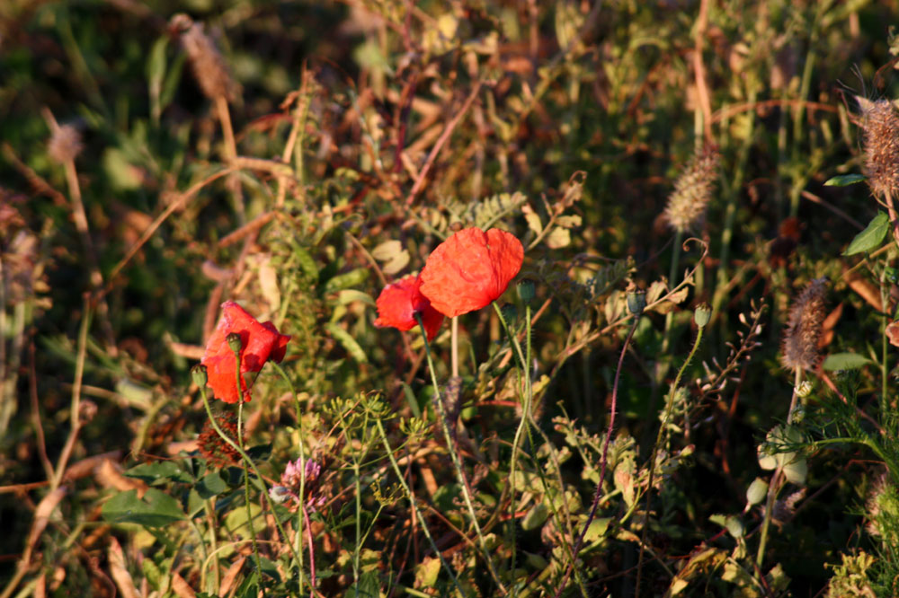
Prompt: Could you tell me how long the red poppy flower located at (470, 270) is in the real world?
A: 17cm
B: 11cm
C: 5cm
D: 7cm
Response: C: 5cm

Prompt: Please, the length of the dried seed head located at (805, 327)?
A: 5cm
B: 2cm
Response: A: 5cm

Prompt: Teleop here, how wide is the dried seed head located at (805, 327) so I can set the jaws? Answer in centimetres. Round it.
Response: 2cm.

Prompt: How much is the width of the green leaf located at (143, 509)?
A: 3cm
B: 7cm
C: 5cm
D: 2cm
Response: D: 2cm

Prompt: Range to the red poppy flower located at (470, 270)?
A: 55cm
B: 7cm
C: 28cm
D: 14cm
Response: A: 55cm

